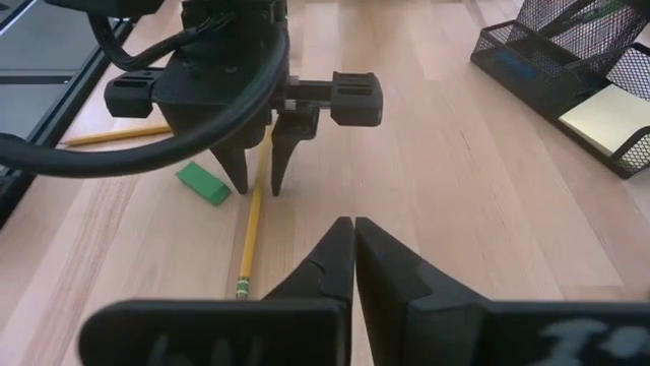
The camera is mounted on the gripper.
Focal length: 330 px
### If only the thin green block at (197, 178) can be moved, which way, left or right, should it go in the camera image to line up with the gripper?
right

### If someone wants the gripper to back off from the yellow pencil at (149, 130), which way, left or right, should they move it in the camera's view?
right

